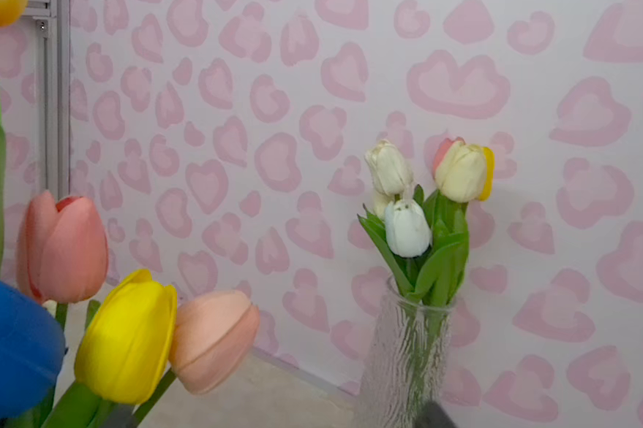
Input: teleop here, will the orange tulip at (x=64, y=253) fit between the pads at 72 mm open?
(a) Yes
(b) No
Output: (a) Yes
